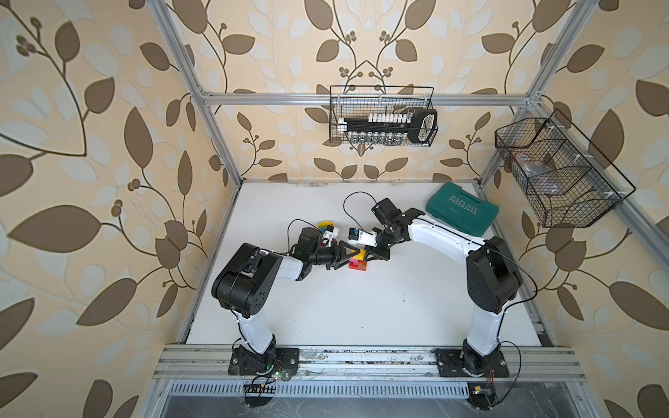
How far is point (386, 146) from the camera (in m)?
1.129
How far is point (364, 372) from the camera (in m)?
0.745
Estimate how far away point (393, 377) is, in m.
0.739
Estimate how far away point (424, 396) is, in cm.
70.5
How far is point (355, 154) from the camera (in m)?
1.143
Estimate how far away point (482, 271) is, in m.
0.485
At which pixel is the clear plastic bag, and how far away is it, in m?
(529, 168), 0.739 m
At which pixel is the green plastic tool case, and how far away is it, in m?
(449, 203), 1.084 m
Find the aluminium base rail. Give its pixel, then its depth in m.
(184, 371), 0.741 m
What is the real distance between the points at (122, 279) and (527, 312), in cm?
119.2
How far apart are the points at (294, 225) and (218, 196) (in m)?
0.448
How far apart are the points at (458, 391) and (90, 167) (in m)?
1.067
